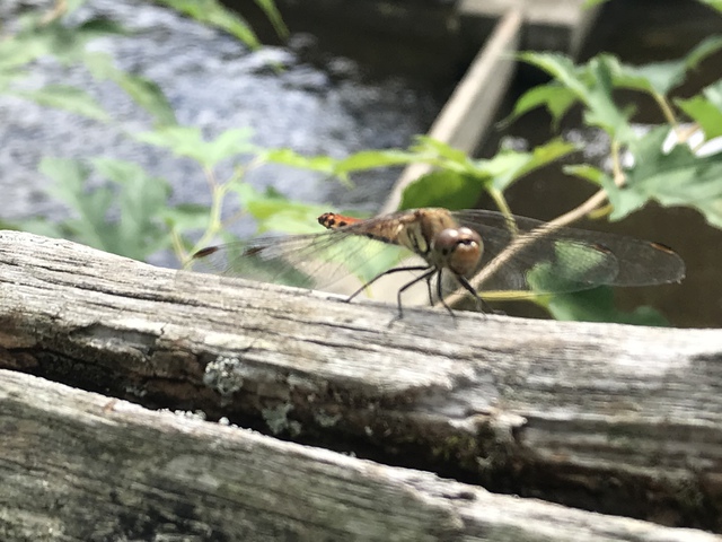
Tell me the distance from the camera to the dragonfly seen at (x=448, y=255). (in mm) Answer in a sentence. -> The camera is separated from the dragonfly seen at (x=448, y=255) by 122mm.
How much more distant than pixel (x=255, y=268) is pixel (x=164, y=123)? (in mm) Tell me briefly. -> The front-to-back separation from pixel (x=255, y=268) back to pixel (x=164, y=123) is 58mm.
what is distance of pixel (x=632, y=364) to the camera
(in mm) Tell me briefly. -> Looking through the camera, pixel (x=632, y=364) is about 103mm away.
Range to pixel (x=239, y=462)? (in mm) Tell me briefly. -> The estimated depth of pixel (x=239, y=462) from the camera is 102mm.
